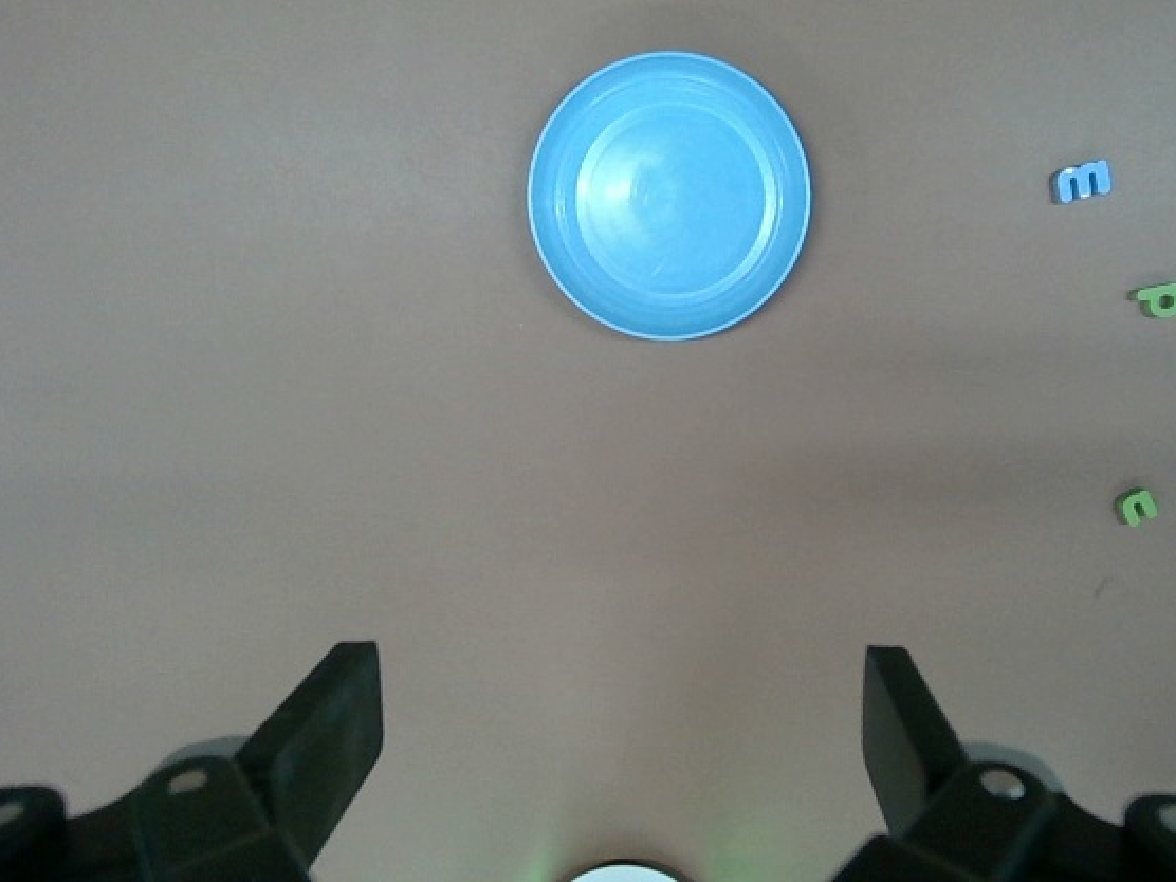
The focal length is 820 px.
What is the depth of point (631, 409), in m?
0.630
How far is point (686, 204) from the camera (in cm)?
59.9
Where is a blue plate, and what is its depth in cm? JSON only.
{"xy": [669, 172], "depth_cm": 59.6}
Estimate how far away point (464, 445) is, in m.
0.637
